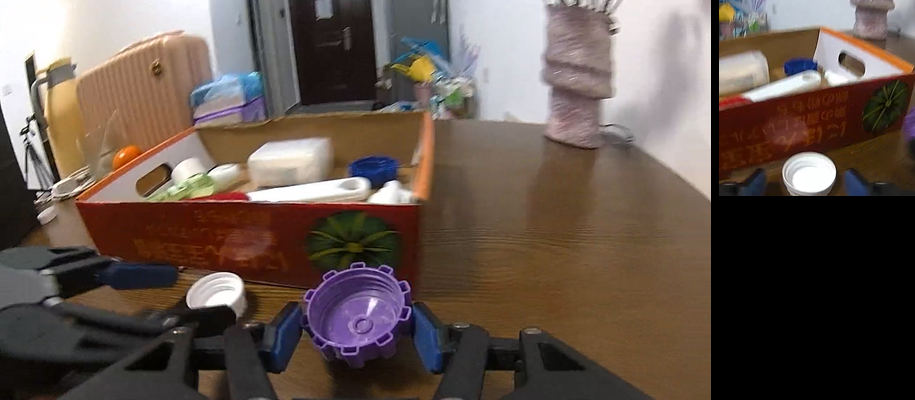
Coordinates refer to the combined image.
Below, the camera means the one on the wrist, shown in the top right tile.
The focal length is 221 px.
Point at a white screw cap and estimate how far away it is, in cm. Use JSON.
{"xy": [809, 178], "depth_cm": 16.3}
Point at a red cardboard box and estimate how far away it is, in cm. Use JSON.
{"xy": [748, 140], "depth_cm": 16.1}
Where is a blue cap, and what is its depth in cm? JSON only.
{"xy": [800, 66], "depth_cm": 34.2}
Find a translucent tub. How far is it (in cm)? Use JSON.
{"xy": [739, 77], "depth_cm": 29.1}
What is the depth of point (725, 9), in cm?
219.2
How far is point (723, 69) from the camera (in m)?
0.288
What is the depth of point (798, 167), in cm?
17.0
